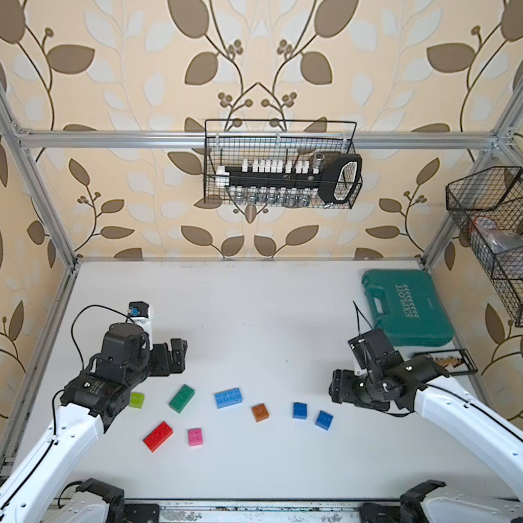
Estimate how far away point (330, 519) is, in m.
0.764
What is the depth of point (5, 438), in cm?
92.2
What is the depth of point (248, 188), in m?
0.866
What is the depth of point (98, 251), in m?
1.247
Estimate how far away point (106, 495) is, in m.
0.651
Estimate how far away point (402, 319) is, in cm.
102.9
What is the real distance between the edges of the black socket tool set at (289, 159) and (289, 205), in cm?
10.7
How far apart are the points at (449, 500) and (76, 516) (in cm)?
59.0
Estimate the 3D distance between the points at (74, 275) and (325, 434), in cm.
89.3
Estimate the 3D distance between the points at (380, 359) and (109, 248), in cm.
91.8
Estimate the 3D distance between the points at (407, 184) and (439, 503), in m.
0.797
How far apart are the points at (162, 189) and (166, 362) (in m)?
0.553
